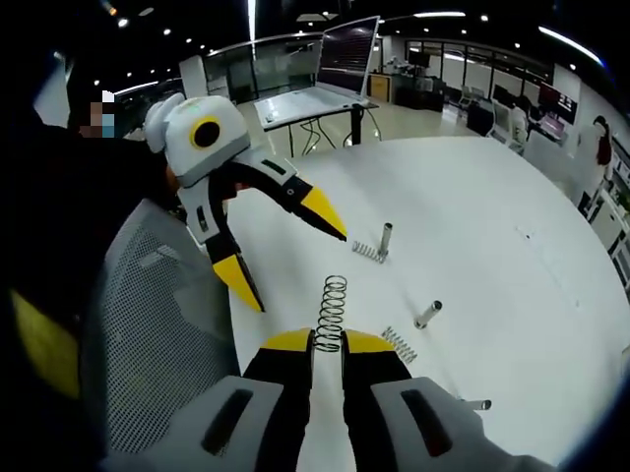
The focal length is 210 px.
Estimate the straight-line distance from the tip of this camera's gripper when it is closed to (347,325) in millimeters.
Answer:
124

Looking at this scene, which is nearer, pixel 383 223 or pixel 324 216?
pixel 324 216

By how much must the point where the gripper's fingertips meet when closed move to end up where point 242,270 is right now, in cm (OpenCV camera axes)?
(-6.3, -3.9, 1.8)

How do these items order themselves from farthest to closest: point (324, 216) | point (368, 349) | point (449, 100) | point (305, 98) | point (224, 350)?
1. point (449, 100)
2. point (305, 98)
3. point (224, 350)
4. point (324, 216)
5. point (368, 349)

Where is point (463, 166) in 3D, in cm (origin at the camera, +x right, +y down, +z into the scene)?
(40.6, -21.3, 47.9)

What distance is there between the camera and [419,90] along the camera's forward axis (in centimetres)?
353.6

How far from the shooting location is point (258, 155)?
178 millimetres

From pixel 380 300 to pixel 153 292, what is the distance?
0.288 m

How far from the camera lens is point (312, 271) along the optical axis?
0.296 meters

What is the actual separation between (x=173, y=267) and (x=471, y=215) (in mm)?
524

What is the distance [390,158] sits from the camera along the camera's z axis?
50.7 cm

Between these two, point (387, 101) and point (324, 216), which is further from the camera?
point (387, 101)

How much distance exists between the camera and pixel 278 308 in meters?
0.262

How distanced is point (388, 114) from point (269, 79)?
140.01 inches

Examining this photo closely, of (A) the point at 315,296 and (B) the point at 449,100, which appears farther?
(B) the point at 449,100

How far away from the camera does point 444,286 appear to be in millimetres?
257

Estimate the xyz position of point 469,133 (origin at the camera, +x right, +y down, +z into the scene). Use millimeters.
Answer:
(2784, -2041, 2864)

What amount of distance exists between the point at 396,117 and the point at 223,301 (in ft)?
13.435

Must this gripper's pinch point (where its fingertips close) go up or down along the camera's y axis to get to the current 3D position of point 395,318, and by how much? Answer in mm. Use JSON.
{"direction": "down", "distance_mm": 37}

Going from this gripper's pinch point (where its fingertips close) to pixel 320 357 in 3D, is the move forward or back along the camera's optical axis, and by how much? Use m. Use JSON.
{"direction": "forward", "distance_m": 0.089}

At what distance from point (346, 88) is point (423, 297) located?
20.46 inches

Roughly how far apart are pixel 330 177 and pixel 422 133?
312.1cm

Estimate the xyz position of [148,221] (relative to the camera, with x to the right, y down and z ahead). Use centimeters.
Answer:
(-23.3, -2.4, 20.4)

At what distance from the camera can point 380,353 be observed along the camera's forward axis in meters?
0.081

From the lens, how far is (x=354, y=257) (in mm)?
308

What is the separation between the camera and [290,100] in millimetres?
516

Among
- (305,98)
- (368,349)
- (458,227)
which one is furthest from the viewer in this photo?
(305,98)
